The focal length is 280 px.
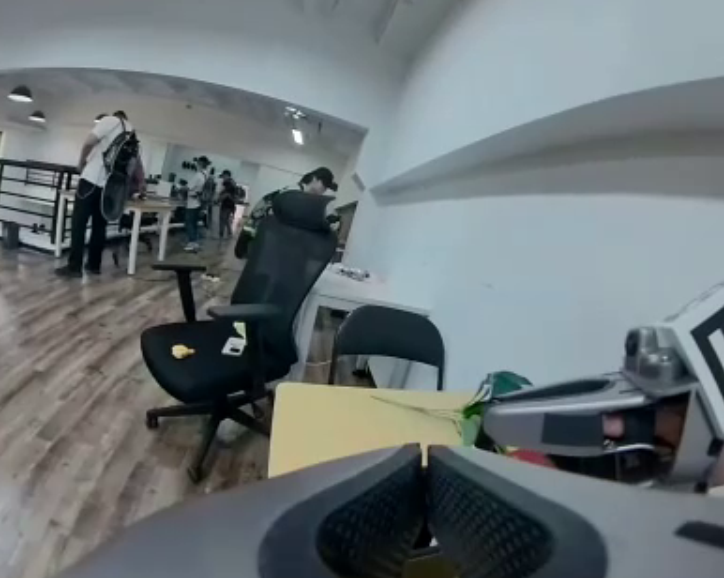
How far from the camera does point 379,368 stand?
181.4cm

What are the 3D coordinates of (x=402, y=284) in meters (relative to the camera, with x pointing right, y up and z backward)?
(0.251, 0.031, -1.773)

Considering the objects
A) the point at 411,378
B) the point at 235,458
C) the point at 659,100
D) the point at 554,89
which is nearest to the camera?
the point at 659,100

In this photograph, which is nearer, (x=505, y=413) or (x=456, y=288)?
(x=505, y=413)

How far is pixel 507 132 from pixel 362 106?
2.597m

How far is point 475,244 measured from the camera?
1078 millimetres

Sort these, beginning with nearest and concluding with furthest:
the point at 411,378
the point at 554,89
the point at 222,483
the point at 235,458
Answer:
the point at 554,89, the point at 222,483, the point at 235,458, the point at 411,378

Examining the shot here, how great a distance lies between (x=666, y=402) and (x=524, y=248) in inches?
31.87

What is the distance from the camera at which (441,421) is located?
1.690ft

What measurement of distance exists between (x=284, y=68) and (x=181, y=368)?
10.151 ft

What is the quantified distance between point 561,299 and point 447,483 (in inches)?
28.67

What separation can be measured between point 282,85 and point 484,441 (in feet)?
11.500

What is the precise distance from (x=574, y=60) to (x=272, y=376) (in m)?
1.474

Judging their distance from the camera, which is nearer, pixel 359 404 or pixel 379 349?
pixel 359 404

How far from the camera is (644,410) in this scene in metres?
0.102

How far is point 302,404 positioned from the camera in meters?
0.513

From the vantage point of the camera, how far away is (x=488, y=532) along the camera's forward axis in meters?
0.059

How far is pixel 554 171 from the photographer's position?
0.724m

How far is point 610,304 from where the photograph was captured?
480 millimetres

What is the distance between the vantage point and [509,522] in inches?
2.11

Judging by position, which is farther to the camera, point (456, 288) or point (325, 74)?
point (325, 74)

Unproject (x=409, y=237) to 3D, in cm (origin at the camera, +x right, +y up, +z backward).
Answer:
(30.7, 34.3, -183.7)

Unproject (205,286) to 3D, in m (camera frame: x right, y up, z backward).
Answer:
(-1.824, 0.046, -3.229)
